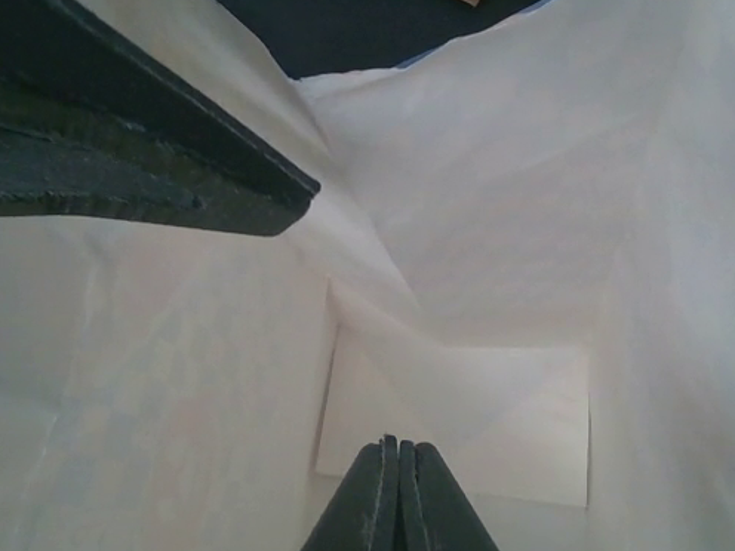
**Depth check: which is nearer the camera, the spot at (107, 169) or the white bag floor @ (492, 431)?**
The spot at (107, 169)

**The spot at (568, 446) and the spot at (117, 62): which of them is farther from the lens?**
The spot at (568, 446)

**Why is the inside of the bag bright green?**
It isn't green; the inside of the bag is a pale whitish colour.

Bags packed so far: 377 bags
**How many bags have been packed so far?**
377 bags

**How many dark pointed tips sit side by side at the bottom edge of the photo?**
Two tips

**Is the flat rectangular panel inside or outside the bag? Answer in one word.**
Inside

